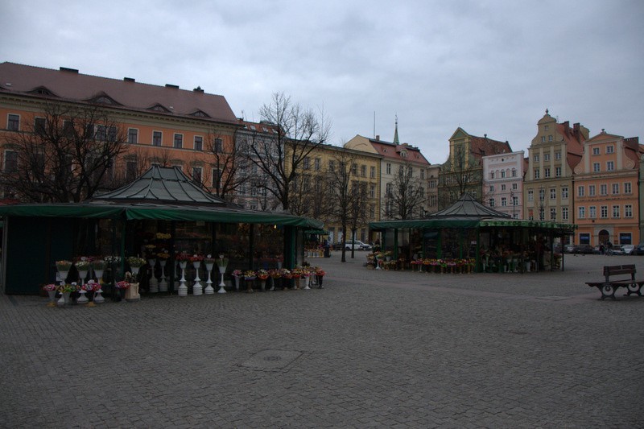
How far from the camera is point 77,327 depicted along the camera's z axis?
9.89 meters

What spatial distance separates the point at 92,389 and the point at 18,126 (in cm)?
5329

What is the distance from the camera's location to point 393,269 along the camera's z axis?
92.4 feet

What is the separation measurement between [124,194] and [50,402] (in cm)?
1347

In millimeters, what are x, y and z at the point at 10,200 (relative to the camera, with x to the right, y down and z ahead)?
(-17369, -762, 28016)

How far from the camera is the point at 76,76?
2265 inches

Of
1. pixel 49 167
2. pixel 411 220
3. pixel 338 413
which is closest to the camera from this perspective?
pixel 338 413

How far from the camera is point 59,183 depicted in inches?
1055

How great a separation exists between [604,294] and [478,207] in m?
14.2

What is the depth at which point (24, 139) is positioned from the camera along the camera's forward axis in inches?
1240

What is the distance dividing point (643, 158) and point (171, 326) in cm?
6788

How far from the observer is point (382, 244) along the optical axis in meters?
30.9

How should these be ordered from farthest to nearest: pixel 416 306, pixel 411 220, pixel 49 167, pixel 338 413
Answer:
pixel 49 167 > pixel 411 220 > pixel 416 306 > pixel 338 413

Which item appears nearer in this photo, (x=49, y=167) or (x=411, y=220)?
(x=411, y=220)

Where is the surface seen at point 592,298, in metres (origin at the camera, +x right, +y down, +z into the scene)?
(8.24, 2.55, 15.30)

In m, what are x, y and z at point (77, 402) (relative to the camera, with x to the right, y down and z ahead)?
(-2.70, 2.07, 5.56)

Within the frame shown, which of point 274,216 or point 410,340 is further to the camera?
point 274,216

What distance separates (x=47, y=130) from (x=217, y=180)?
10956mm

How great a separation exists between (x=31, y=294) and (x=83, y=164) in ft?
46.3

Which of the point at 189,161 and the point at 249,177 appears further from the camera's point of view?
the point at 189,161

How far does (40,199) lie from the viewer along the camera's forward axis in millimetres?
32531

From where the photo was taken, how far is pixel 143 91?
60.1 meters

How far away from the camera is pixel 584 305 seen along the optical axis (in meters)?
13.6
